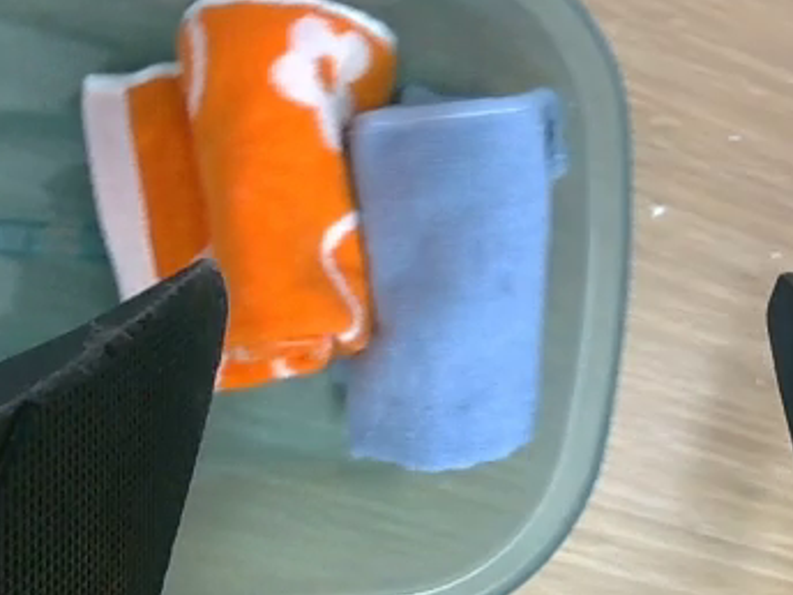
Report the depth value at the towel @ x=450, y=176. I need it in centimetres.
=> 32.0 cm.
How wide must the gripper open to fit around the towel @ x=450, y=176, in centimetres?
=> 6.3 cm.
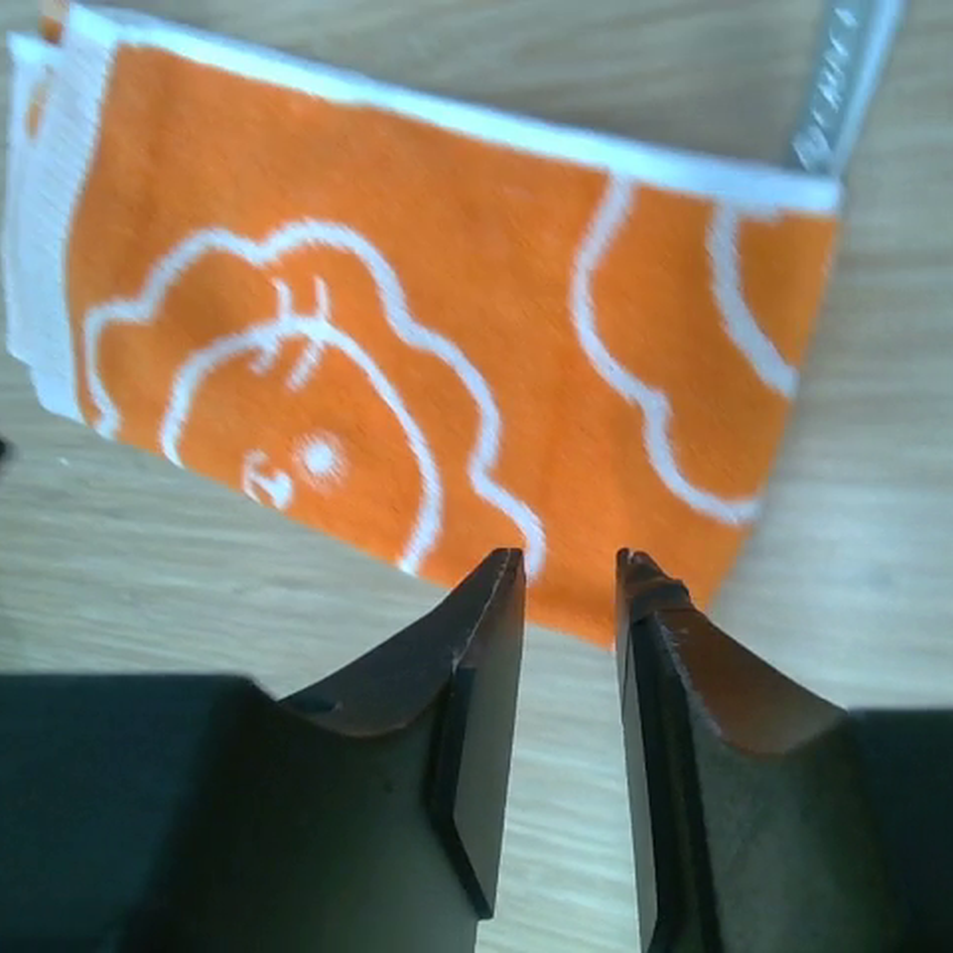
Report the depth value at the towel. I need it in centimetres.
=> 20.5 cm.
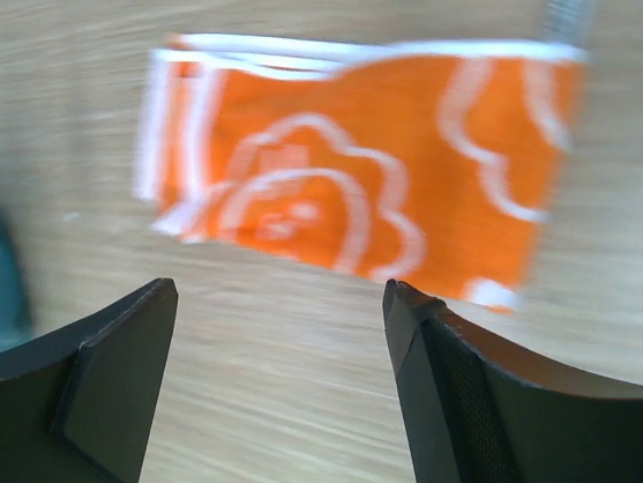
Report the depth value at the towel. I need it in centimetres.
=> 24.3 cm.
